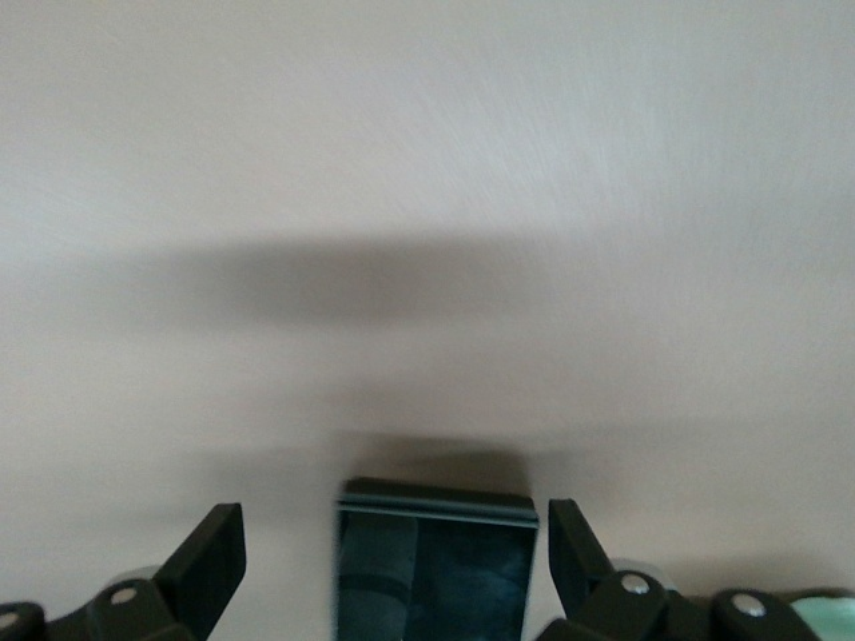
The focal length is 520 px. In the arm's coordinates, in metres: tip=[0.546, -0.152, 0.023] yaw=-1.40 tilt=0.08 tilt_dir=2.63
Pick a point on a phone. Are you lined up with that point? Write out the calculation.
Phone: pixel (434, 561)
Spot straight below the gripper: (399, 494)
Offset right in the picture ≈ 0.012 m
Offset up in the picture ≈ -0.022 m
Picture right, in the arm's axes = (cos(yaw), sin(yaw)) = (cos(-1.40), sin(-1.40)) = (0.170, -0.985)
Picture up, in the arm's axes = (-sin(yaw), cos(yaw)) = (0.985, 0.170)
Move = offset right · picture right + offset up · picture up = 0.012 · (0.170, -0.985) + (-0.022) · (0.985, 0.170) = (-0.020, -0.016) m
Target = tip + move = (0.546, -0.152) + (-0.020, -0.016) = (0.526, -0.168) m
Length of the move = √((-0.020)² + (-0.016)²) = 0.026 m
Lined up (within 0.02 m)? 0.026 ≥ 0.02, so no
